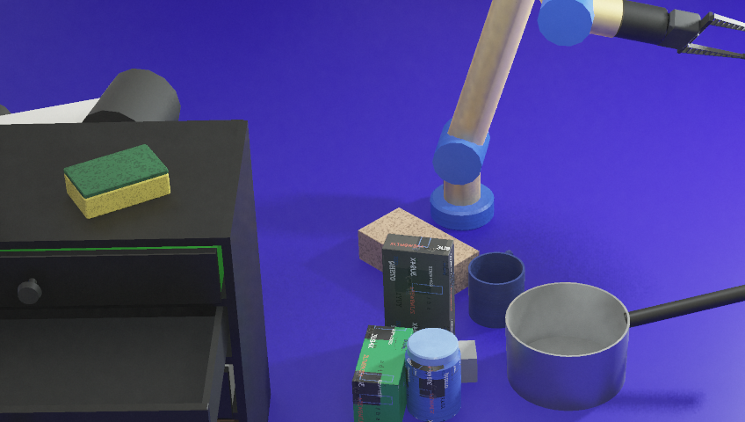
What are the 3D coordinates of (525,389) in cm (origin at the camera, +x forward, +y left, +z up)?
(257.4, -20.9, -24.4)

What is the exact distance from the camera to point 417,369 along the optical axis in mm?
2501

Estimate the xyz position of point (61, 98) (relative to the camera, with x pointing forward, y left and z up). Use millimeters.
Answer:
(3324, 549, 198)

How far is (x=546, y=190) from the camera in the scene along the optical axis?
3.022 m

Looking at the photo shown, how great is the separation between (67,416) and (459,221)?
3.274 feet

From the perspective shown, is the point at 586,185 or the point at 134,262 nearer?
the point at 134,262

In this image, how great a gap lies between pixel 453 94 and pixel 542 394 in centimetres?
86.3

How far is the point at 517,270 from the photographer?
8.986 feet

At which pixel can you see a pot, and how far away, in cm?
[578, 332], 268.6 cm

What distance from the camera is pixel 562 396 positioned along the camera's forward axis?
8.359ft

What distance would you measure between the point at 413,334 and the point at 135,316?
1.341ft

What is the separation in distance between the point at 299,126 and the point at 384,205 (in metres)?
0.292

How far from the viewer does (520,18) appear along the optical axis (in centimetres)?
273.5

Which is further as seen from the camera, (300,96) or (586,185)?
(300,96)

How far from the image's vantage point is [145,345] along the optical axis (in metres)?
2.269

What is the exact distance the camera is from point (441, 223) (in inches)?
115.66

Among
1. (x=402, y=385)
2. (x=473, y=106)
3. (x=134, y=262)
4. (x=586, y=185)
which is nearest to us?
(x=134, y=262)

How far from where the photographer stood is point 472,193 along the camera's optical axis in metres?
2.921

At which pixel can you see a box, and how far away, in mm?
(418, 282), 2604 mm
